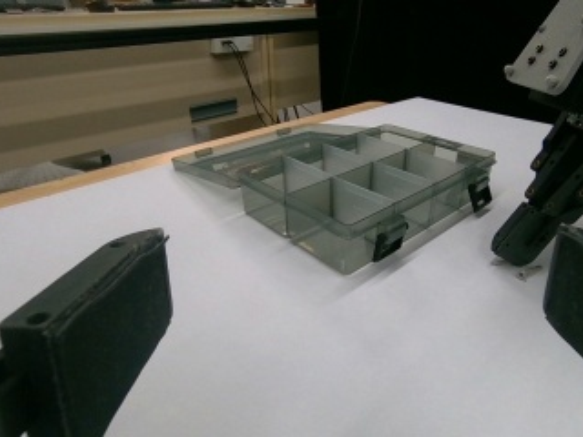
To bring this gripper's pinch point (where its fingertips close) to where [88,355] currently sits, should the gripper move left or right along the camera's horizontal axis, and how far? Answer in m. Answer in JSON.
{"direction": "left", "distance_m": 0.049}

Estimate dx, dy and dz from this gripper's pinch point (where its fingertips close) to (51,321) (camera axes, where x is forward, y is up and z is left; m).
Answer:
(-0.055, -0.008, 0.051)

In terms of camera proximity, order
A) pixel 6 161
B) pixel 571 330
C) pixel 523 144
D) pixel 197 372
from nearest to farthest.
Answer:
pixel 571 330 < pixel 197 372 < pixel 523 144 < pixel 6 161

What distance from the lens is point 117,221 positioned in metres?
0.417

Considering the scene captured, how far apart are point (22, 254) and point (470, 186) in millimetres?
407

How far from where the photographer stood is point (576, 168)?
0.816 feet

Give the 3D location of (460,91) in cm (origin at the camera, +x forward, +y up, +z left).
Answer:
(124.2, 41.0, -54.6)

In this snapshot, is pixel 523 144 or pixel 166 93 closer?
pixel 523 144

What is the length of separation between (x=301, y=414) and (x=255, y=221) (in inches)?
9.36

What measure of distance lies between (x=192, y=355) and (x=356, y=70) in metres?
1.661

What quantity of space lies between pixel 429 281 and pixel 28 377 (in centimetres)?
23.7

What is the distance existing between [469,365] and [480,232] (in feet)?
0.487

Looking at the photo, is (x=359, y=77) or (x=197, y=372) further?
(x=359, y=77)

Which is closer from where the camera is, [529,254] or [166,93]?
[529,254]

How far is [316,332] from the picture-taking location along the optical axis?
0.808 feet

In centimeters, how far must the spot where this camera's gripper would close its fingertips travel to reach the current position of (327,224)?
18.0

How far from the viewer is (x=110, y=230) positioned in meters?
0.401

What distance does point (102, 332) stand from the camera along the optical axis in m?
0.066

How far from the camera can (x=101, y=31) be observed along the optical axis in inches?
48.95

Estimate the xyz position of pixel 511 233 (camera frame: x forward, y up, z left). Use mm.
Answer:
(279, -11, -161)

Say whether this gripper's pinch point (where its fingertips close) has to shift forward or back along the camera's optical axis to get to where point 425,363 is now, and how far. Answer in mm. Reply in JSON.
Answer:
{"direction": "forward", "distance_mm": 87}

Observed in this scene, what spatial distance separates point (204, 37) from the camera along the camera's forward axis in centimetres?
150.2

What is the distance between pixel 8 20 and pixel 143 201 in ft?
3.497

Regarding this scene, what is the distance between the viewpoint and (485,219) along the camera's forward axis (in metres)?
0.331

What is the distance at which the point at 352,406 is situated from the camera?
0.628ft

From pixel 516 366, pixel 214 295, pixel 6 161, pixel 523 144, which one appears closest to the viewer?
pixel 516 366

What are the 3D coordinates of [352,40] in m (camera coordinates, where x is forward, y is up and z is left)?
(1.662, 0.757, -0.262)
